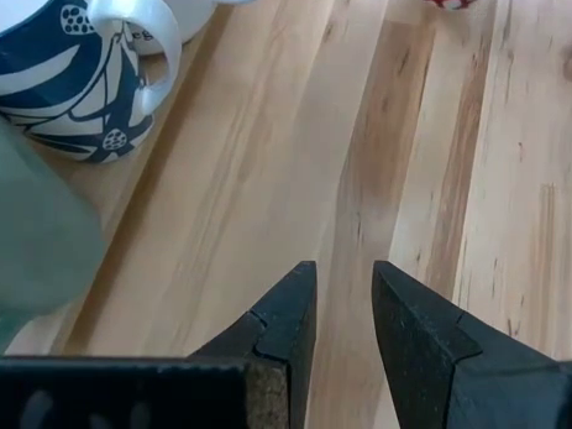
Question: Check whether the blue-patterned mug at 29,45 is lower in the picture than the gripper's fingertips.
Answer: no

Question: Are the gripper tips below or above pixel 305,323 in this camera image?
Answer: above

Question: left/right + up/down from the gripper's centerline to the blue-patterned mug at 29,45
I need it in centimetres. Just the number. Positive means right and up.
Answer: [-11.5, +6.3]

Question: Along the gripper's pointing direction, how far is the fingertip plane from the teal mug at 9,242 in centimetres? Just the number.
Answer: 3.7

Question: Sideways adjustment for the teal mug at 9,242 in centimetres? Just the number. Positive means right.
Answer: -12.3

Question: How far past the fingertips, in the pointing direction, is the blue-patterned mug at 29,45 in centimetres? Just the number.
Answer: 6.1

